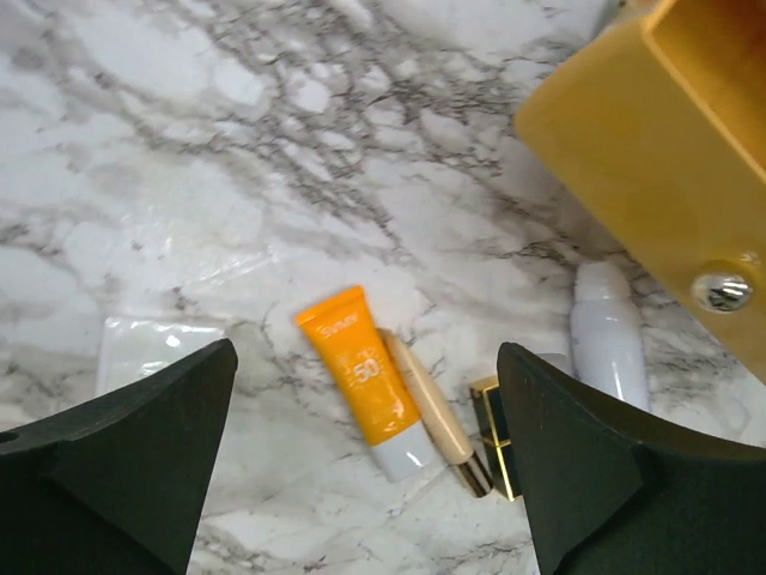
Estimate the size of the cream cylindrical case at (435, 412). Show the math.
Real size ≈ 12.3 cm
Opposite edges: (387, 329), (483, 495)
Size in the image = sqrt((483 - 387)^2 + (495 - 329)^2) = 192 px
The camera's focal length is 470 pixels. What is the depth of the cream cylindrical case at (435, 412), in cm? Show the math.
Distance from the camera = focal length * real size / size in the image = 470 * 12.3 / 192 = 30.1 cm
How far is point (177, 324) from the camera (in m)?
0.27
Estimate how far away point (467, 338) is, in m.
0.32
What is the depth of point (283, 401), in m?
0.28
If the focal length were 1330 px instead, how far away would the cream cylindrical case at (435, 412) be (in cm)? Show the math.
Distance from the camera = focal length * real size / size in the image = 1330 * 12.3 / 192 = 85.2 cm
